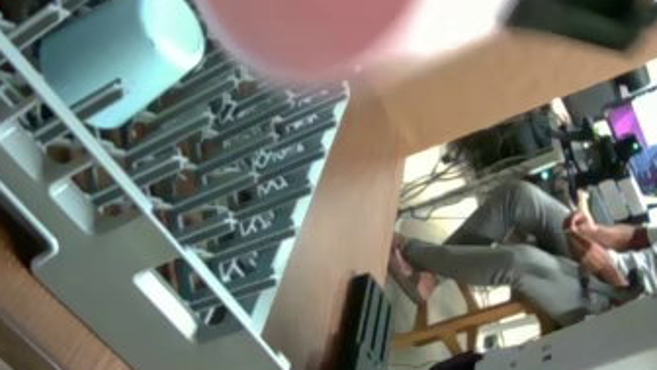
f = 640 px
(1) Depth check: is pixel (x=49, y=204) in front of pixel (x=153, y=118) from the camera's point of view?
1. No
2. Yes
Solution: 2
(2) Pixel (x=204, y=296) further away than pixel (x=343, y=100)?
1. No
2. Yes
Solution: 1
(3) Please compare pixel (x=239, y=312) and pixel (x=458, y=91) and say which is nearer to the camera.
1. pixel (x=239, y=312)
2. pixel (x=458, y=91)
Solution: 1
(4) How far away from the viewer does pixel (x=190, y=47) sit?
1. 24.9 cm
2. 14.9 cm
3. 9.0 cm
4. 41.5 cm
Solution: 4
